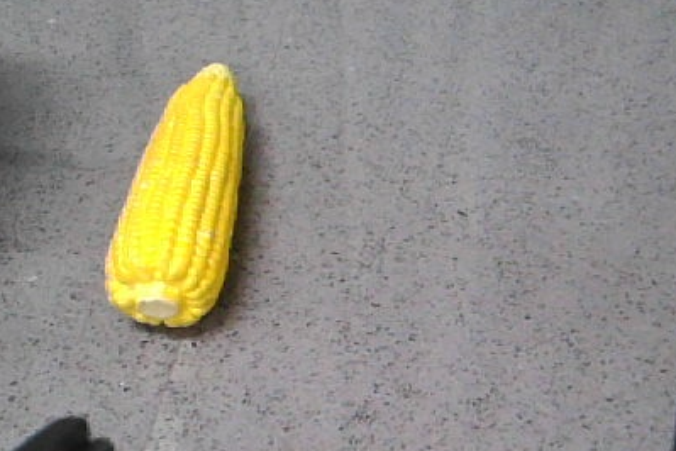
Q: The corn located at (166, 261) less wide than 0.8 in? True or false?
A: False.
